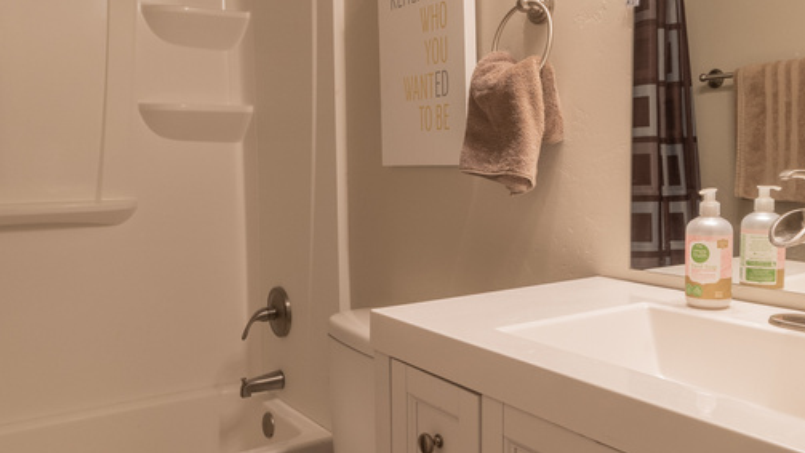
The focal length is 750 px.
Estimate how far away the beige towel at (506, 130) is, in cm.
134.9
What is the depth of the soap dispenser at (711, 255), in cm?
108.4
